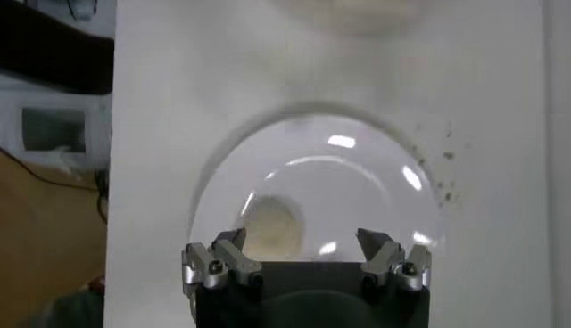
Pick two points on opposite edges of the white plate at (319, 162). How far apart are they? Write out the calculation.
Physical span ≈ 28.2 cm
Edges: (206, 185), (431, 188)
Apparent span = √((431 − 206)² + (188 − 185)²) = 225 px
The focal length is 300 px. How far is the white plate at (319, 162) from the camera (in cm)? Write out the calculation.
Distance = focal length × physical span / apparent span = 300 × 28.2 / 225 = 37.6 cm
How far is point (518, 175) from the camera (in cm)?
39.8
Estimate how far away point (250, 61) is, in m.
0.37
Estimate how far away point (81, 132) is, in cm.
85.7
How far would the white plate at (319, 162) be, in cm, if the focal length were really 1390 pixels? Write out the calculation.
Distance = focal length × physical span / apparent span = 1390 × 28.2 / 225 = 174.2 cm
